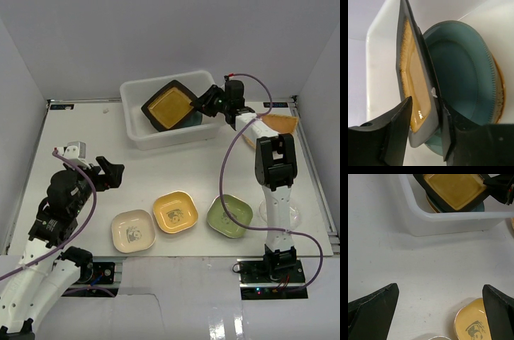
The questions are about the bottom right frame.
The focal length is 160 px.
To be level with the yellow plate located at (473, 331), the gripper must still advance 2 in.
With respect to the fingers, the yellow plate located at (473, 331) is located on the right.
